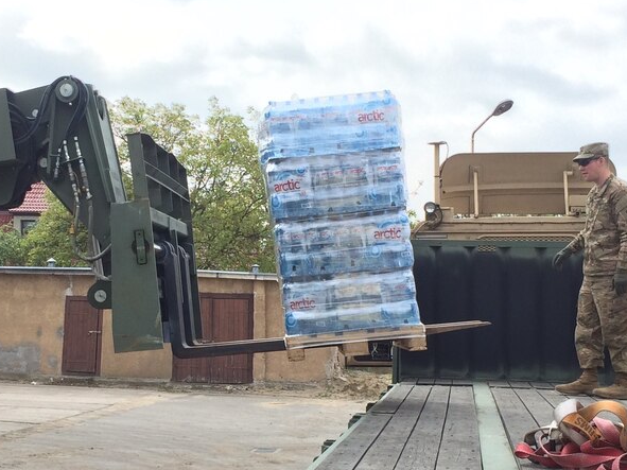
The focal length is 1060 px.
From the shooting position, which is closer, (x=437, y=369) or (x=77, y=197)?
(x=77, y=197)

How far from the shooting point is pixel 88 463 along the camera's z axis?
10.6m

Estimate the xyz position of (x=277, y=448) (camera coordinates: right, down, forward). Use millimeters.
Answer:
(-431, 2551, 12578)

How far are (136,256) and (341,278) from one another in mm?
2552

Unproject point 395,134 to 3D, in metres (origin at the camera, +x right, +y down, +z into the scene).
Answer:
(0.54, -0.67, 7.18)

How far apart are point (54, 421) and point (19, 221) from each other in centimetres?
4186

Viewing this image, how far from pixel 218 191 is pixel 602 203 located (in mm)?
26777

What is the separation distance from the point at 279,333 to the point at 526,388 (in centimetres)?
1417

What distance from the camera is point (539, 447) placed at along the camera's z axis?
14.8ft

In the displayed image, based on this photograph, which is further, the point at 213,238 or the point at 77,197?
the point at 213,238

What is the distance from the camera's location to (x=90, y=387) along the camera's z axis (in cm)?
2152

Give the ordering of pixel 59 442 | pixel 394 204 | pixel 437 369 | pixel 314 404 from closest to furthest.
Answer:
pixel 394 204 → pixel 437 369 → pixel 59 442 → pixel 314 404

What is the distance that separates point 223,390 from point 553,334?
43.1ft

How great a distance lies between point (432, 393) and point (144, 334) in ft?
11.4

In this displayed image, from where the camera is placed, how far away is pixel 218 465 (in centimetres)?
1091

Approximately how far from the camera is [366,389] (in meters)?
21.1

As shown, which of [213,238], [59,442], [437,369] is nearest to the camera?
[437,369]

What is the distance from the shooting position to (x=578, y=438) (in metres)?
4.42

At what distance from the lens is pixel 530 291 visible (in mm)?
8970

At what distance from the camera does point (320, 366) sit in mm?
21411

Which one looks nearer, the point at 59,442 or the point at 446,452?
the point at 446,452

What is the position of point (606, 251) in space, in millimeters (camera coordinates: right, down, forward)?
(2079, 125, 7748)

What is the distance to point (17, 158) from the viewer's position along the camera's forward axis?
16.8 feet
